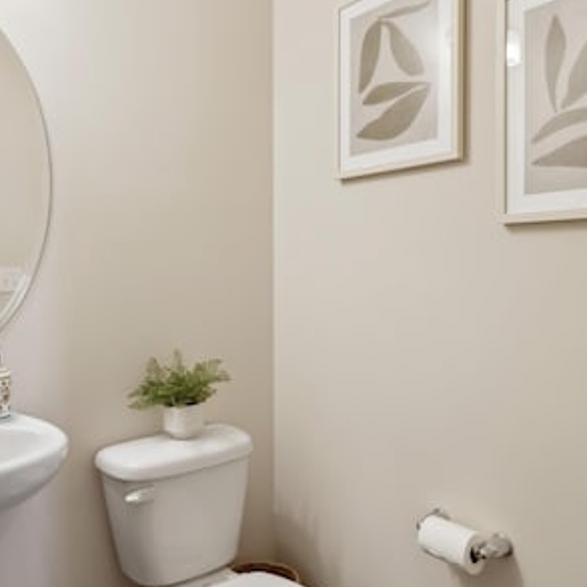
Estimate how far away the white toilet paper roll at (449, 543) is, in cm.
141.2
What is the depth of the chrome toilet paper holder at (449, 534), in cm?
139.1
